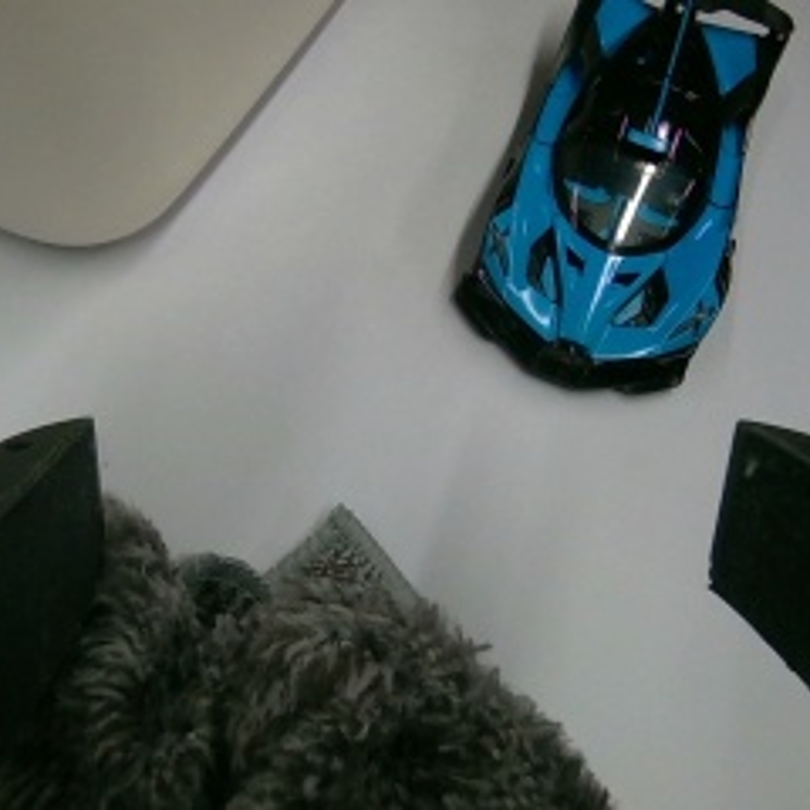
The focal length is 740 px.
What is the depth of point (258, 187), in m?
0.23
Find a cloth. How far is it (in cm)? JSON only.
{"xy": [305, 693], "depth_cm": 8.9}
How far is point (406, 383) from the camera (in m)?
0.20
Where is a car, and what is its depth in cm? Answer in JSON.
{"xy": [626, 187], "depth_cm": 20.8}
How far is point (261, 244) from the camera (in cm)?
22.0
